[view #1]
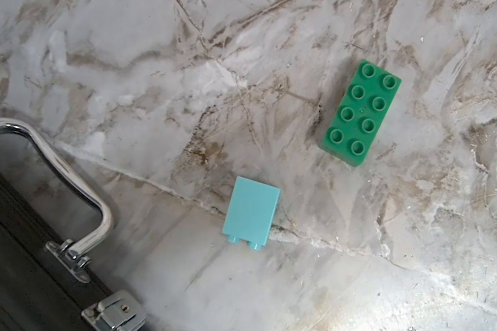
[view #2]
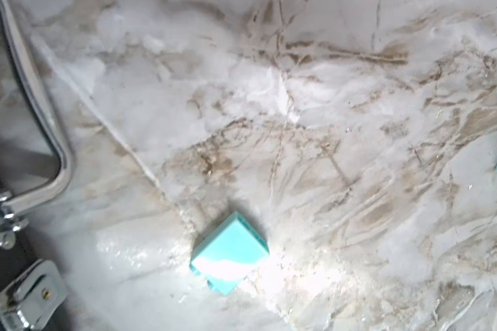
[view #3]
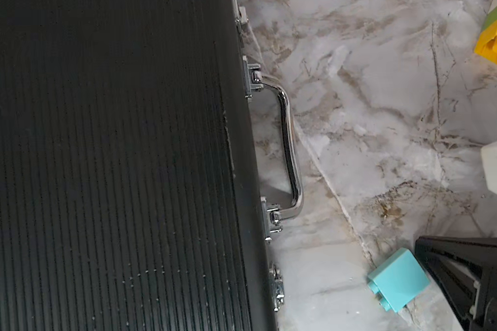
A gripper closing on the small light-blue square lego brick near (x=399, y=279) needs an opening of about 42 mm.
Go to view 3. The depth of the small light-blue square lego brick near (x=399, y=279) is 271 mm.
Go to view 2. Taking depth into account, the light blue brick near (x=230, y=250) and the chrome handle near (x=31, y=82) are 138 mm apart.
